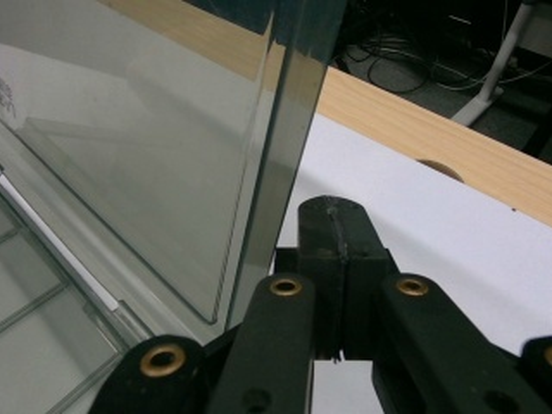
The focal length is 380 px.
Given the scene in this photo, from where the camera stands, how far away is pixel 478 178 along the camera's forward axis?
268mm

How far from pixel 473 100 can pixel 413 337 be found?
159.2 centimetres

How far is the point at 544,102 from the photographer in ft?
4.750

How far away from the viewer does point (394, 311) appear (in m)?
0.065

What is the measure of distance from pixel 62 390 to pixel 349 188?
0.557 ft

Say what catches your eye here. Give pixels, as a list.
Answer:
- lid (145,156)

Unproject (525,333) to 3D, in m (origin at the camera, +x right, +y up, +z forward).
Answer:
(0.114, -0.058, 0.164)

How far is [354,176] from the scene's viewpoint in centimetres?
23.2

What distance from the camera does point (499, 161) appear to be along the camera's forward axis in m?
0.280

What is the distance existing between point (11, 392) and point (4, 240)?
0.080 meters

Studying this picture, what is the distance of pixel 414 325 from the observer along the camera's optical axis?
60 millimetres

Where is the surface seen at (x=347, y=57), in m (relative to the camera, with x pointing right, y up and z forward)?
(0.323, 0.669, 1.660)

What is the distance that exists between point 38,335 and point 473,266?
0.206 meters

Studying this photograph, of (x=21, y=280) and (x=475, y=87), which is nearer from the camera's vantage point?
(x=21, y=280)

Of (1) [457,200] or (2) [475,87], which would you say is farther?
(2) [475,87]

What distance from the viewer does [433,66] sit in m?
1.591

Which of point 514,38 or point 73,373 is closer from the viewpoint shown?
point 73,373

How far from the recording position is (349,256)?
7.9cm
